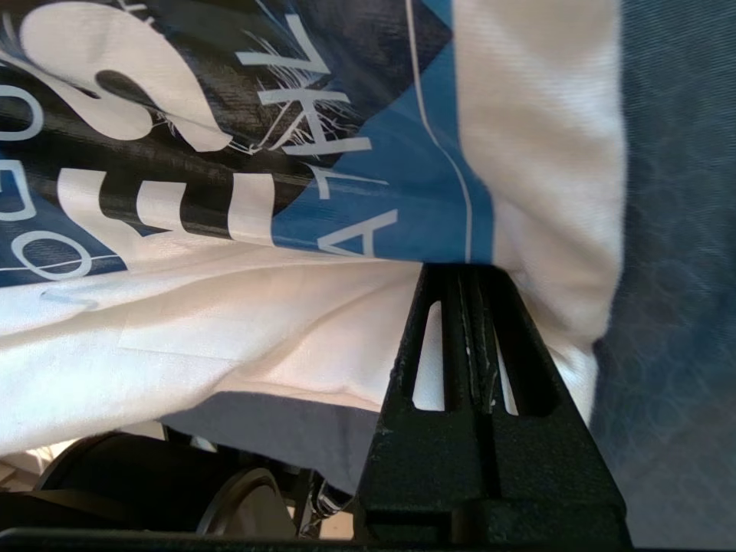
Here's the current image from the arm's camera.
Figure out whether the spot at pixel (251, 356) or the spot at pixel (36, 343) is nearer the camera. I'd say the spot at pixel (251, 356).
Could you figure out which of the spot at pixel (664, 173) and the spot at pixel (126, 222) is farther away? My answer is the spot at pixel (126, 222).
Along the viewing direction, how far away is the spot at pixel (141, 156)? In inches, please. It's 5.1 in away.
Not the pixel distance, the real one: how far is the spot at pixel (126, 222) from the spot at pixel (113, 143)? In inches, please. ~0.8 in
